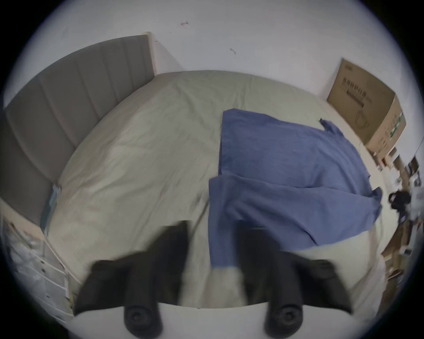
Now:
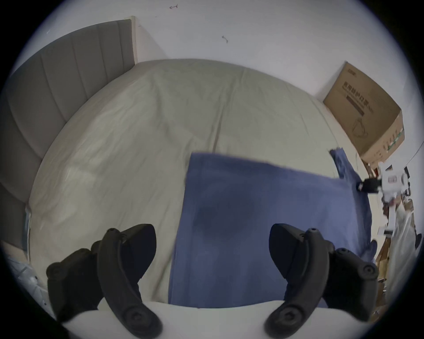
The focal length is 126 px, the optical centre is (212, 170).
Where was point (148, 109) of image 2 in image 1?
[182, 108]
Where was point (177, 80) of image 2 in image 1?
[199, 88]
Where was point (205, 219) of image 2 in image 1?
[237, 171]
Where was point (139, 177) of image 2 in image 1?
[185, 148]
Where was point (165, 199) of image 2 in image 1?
[207, 160]
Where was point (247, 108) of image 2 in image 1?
[258, 107]
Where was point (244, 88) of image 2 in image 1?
[254, 92]
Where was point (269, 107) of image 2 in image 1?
[275, 105]
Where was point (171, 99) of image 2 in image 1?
[199, 102]
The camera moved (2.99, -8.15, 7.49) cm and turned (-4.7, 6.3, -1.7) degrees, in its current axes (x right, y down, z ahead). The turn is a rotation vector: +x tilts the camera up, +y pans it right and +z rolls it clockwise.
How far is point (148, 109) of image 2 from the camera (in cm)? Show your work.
Match in image 1: (182, 108)
Lens distortion: too large to triangulate
Depth ≈ 26.1 cm
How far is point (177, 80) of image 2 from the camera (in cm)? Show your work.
Match in image 1: (199, 88)
Lens distortion: too large to triangulate
Depth ≈ 36.5 cm
